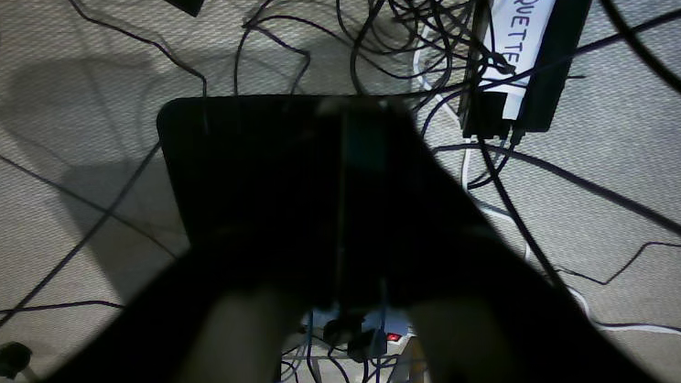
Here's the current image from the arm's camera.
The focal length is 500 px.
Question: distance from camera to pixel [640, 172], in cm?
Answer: About 73.4 cm from the camera.

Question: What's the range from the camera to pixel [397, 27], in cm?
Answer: That's 58.0 cm.

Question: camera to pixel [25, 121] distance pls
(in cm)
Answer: 73.4 cm or so.

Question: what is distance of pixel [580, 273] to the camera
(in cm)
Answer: The depth is 89.7 cm.

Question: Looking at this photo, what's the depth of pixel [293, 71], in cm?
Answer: Its depth is about 63.7 cm.

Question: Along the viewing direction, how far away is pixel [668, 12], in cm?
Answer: 55.4 cm.

